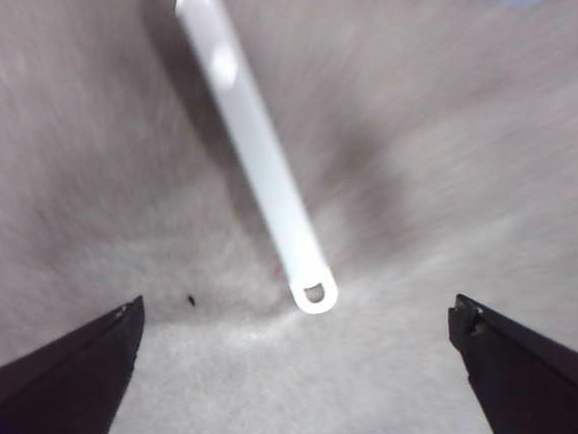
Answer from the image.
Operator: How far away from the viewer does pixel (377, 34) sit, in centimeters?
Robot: Roughly 25cm from the viewpoint.
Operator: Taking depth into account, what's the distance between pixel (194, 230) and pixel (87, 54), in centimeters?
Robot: Around 10cm.
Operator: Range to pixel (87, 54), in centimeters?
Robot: Somewhere near 23cm.
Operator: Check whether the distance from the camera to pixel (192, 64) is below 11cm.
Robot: No
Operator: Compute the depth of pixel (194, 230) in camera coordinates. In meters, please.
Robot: Its depth is about 0.22m.
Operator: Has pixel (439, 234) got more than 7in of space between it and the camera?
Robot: Yes
